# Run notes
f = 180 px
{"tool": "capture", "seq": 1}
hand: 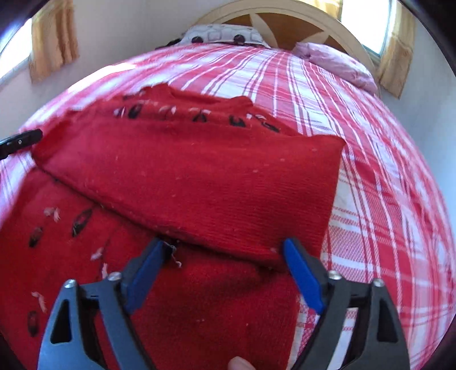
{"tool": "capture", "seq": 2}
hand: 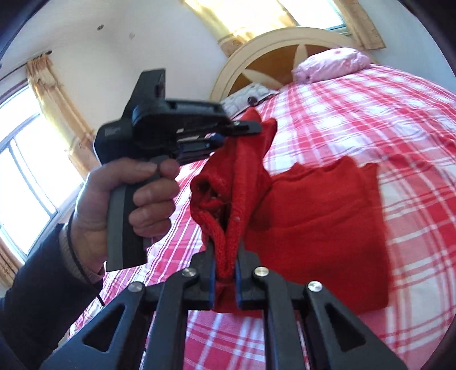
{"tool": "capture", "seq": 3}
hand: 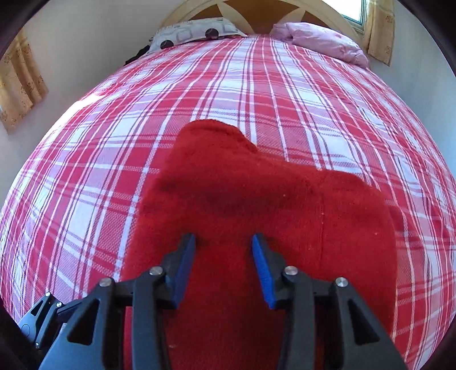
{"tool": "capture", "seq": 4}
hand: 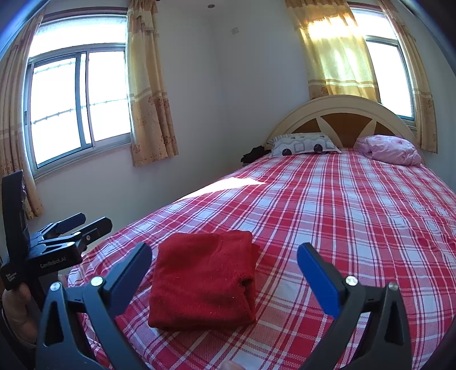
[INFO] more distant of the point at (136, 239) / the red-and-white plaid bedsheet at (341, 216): point at (136, 239)
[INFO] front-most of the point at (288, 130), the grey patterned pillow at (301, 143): grey patterned pillow at (301, 143)
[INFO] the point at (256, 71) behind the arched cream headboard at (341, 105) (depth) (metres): 0.383
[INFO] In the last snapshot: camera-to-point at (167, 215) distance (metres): 0.726
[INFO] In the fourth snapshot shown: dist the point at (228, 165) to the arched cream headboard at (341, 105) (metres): 1.558
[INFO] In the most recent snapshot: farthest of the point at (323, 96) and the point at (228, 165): point at (228, 165)
